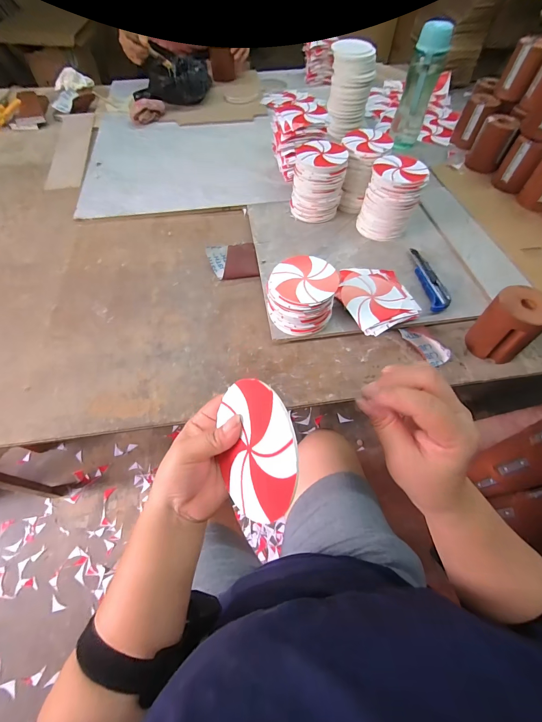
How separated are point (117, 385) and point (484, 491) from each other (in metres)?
0.67

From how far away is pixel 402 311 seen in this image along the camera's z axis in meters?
0.52

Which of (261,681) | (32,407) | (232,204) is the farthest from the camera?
(232,204)

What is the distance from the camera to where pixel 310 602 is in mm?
242

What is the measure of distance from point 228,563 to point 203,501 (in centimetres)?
29.0

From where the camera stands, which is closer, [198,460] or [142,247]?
[198,460]

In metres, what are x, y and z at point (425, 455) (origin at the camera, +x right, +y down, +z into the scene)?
(0.104, 0.064, 0.211)

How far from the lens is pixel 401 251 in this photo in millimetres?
632

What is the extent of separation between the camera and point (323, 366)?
1.676 feet

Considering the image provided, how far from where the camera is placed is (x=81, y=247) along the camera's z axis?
675mm

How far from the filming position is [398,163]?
594 millimetres

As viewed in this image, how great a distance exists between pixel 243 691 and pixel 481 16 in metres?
1.57

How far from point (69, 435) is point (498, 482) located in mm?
694

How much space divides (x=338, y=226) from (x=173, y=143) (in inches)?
21.79

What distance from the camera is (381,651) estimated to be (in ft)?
0.62

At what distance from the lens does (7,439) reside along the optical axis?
448mm

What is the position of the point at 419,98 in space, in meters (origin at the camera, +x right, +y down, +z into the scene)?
(0.357, -0.630, 0.749)

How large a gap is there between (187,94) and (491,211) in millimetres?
937

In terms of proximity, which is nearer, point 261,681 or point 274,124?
point 261,681

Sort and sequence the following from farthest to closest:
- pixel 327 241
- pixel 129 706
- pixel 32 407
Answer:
pixel 327 241
pixel 32 407
pixel 129 706

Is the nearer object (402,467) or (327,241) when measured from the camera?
(402,467)

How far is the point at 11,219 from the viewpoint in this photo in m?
0.72

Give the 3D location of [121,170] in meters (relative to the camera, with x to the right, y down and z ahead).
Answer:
(-0.384, -0.488, 0.799)
